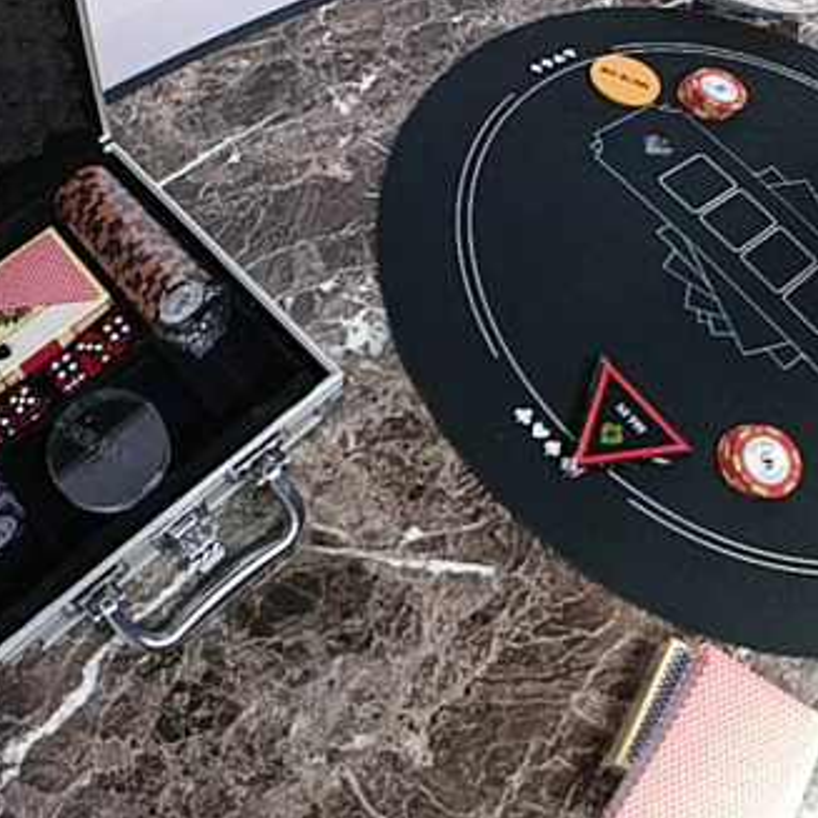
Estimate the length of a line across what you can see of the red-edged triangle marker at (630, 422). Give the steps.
True span ≈ 4.8 cm
Opposite edges: (589, 412), (678, 434)
Span in pixels = √((678 − 589)² + (434 − 412)²) = 92 px
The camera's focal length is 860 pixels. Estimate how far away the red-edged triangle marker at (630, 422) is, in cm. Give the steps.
Depth = focal length × true span / span in pixels = 860 × 4.8 / 92 = 44.9 cm
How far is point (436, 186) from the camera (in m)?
0.48
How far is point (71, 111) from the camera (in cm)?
39.5
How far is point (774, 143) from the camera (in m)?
0.53
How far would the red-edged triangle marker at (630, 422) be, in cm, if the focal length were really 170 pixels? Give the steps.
Depth = focal length × true span / span in pixels = 170 × 4.8 / 92 = 8.9 cm
